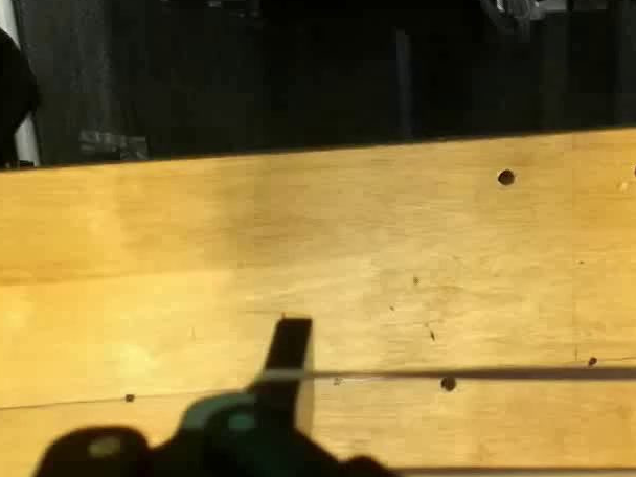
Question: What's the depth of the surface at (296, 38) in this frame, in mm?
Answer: 1153 millimeters

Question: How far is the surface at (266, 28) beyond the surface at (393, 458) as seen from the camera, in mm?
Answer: 665 millimeters

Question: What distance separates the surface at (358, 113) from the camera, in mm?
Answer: 1174 millimeters

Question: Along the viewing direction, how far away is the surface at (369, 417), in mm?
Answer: 482 millimeters

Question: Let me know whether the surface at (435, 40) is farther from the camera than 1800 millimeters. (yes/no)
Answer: no

